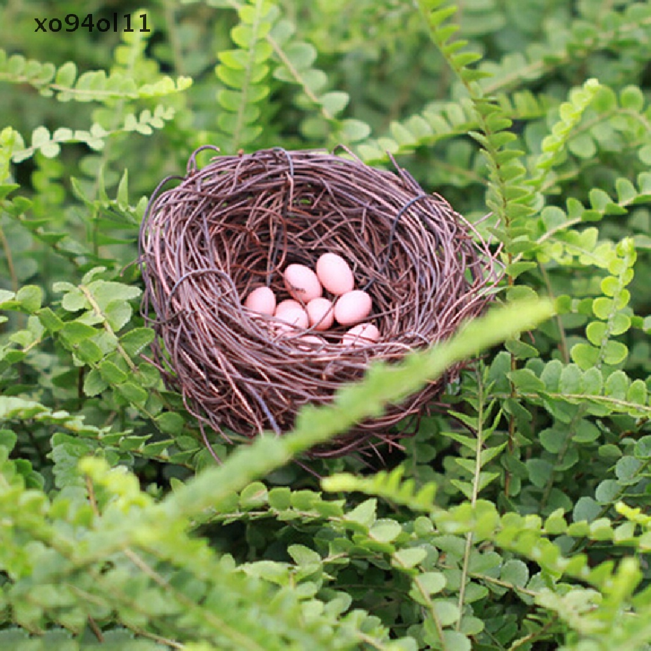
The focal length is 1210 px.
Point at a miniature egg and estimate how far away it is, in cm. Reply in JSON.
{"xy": [334, 274], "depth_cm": 34.3}
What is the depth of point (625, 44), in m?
0.368
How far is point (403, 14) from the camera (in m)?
0.391
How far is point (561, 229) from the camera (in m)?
0.325
